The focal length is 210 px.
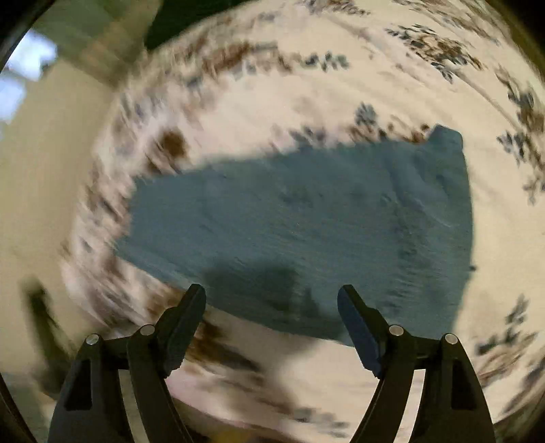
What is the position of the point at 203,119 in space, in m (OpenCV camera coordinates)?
(-0.110, -0.183, 0.301)

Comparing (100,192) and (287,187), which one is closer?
(287,187)

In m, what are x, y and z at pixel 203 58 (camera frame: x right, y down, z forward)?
(-0.158, -0.409, 0.357)

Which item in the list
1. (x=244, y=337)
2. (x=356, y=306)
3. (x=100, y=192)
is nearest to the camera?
(x=356, y=306)

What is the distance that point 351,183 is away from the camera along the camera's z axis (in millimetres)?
202

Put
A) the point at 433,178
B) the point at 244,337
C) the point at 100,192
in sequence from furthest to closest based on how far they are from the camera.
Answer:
the point at 100,192 > the point at 244,337 > the point at 433,178

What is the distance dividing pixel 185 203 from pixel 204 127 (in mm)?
129

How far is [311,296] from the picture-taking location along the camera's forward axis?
200 mm

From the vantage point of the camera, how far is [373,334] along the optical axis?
0.070m

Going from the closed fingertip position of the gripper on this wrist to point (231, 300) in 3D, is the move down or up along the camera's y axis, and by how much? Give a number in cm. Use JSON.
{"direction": "down", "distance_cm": 4.6}

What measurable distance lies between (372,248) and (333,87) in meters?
0.220

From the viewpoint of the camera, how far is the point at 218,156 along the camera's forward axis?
274 mm

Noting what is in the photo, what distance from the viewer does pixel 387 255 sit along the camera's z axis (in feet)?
0.584

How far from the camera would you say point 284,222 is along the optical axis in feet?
0.727

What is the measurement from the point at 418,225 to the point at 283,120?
0.206m

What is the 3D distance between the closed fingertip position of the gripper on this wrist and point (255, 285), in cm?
9.9

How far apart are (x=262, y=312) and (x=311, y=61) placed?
370mm

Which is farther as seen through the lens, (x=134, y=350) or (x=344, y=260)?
(x=344, y=260)

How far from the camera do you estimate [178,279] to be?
0.263 meters

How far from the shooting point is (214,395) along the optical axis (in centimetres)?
23.5

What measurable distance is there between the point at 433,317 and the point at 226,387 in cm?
27.3

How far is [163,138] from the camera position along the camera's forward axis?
1.095ft

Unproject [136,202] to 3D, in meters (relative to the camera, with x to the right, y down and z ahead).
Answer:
(-0.246, -0.051, 0.328)

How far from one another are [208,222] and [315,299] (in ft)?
0.514

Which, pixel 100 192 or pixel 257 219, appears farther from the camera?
pixel 100 192

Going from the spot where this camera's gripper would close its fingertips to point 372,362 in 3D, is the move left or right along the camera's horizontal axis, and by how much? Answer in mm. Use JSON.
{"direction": "right", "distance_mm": 40}

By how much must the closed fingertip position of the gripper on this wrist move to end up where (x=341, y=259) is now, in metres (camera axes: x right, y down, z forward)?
(0.068, -0.008, 0.065)
